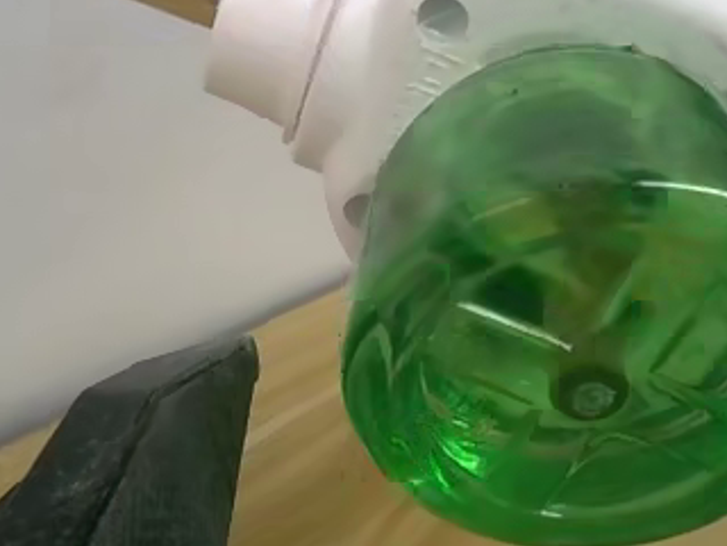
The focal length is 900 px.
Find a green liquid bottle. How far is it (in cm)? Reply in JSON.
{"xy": [600, 333], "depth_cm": 8.7}
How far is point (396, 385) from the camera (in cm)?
8.9
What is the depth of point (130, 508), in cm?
6.8
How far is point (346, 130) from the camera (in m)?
0.111
